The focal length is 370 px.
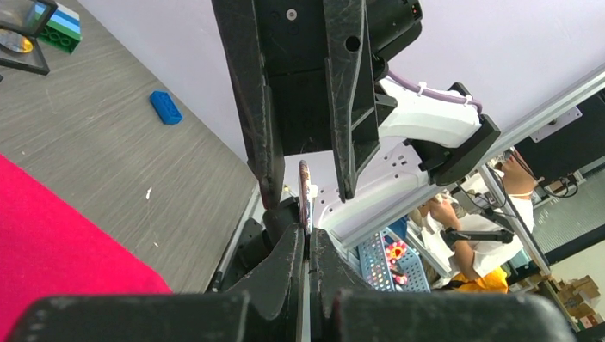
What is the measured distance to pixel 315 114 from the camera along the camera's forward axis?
226mm

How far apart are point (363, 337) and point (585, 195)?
17.348 ft

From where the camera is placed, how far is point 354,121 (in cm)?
20.6

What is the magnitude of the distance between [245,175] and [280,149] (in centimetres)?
63.9

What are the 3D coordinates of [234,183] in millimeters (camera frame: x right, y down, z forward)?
(-140, 26, 772)

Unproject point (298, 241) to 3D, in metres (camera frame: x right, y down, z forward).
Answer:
(-0.001, 0.023, 0.118)

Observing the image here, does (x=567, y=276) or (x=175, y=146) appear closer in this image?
(x=175, y=146)

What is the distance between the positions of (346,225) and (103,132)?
587 millimetres

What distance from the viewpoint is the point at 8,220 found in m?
0.393

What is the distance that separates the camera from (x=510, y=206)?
3.198 ft

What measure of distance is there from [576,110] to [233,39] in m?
0.956

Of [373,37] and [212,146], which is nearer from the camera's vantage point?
[373,37]

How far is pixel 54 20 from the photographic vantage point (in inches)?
23.55

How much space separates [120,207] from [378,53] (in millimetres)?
405

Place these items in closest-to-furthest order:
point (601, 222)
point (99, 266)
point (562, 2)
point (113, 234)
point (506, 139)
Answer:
point (99, 266), point (113, 234), point (562, 2), point (506, 139), point (601, 222)

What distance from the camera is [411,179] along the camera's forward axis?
54.2 centimetres

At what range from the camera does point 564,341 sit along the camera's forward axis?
0.101ft

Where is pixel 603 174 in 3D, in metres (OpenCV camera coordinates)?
(3.475, 0.034, 4.168)

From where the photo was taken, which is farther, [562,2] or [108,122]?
[562,2]

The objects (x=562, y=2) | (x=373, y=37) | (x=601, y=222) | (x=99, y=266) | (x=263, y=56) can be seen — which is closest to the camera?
(x=263, y=56)

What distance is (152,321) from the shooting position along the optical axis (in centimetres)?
3.2

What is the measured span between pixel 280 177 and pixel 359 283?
0.100 meters

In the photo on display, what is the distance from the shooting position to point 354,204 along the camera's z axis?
1.832 feet
